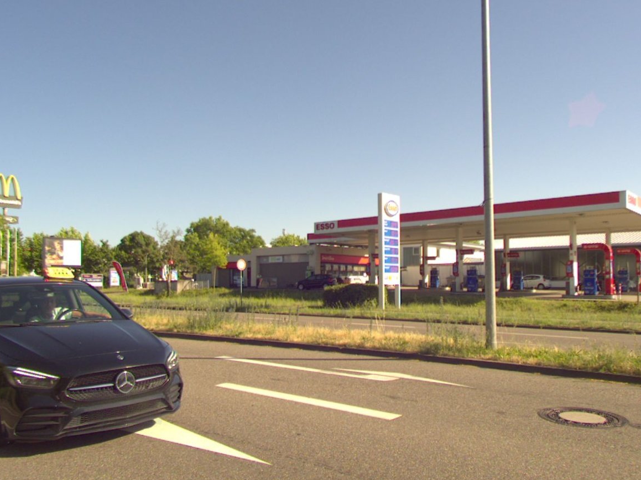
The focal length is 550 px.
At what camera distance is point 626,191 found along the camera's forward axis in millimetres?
30785

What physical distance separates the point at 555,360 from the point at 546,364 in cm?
15

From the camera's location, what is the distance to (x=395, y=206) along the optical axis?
31.9 metres

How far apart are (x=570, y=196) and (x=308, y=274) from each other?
26.9 metres

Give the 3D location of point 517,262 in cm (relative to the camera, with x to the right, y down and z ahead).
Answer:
(2073, 226, 5811)

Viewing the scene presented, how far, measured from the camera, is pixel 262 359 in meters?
9.88

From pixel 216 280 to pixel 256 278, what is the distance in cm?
1844

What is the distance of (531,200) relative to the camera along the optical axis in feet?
111

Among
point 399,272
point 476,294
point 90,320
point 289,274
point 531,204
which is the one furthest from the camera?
point 289,274

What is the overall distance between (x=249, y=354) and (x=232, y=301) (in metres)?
29.9

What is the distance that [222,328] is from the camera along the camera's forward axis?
1349 centimetres

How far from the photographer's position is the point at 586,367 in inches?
314

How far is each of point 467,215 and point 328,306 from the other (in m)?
11.5

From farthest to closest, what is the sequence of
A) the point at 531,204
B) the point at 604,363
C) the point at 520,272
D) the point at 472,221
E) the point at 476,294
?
the point at 520,272, the point at 476,294, the point at 472,221, the point at 531,204, the point at 604,363

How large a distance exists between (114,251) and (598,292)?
2208 inches

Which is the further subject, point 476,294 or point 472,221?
point 476,294

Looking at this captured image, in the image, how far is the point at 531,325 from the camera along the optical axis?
20924mm

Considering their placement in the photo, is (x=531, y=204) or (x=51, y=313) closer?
(x=51, y=313)

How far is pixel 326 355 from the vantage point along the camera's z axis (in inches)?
407

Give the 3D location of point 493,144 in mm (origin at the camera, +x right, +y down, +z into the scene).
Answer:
(3013, -1618, 9741)

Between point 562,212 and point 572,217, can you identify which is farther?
point 572,217

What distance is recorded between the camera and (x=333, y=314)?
27.8 m

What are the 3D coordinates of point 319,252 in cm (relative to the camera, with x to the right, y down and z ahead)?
(-4, 121, 5480)
